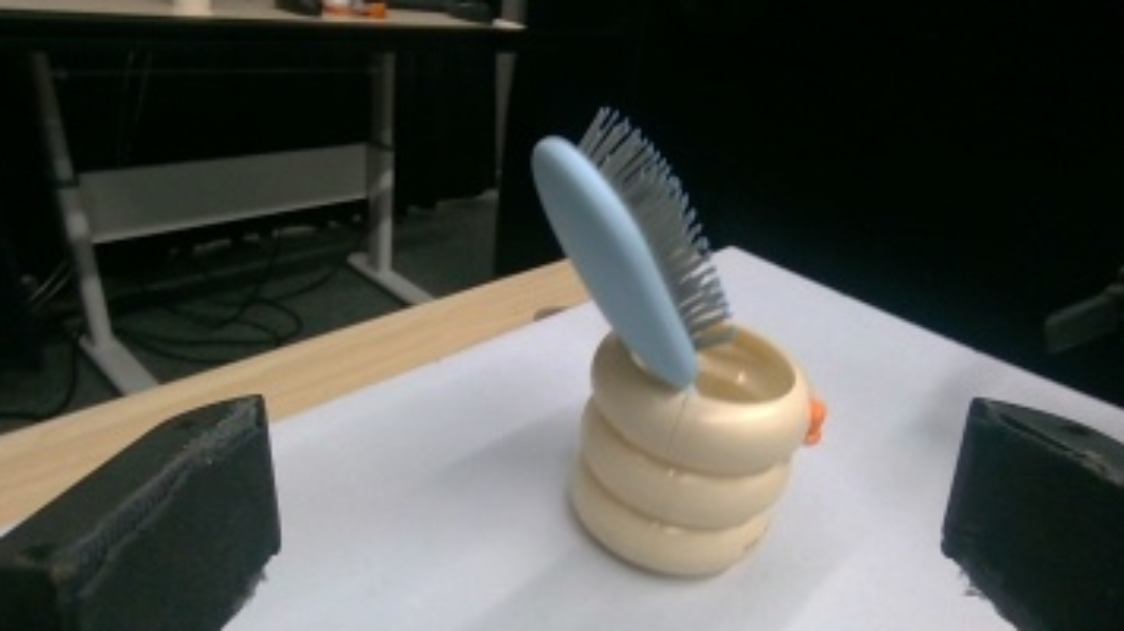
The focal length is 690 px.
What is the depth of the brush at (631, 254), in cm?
23.9
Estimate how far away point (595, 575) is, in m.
0.325
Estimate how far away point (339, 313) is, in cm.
178.2
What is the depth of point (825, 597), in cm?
33.6
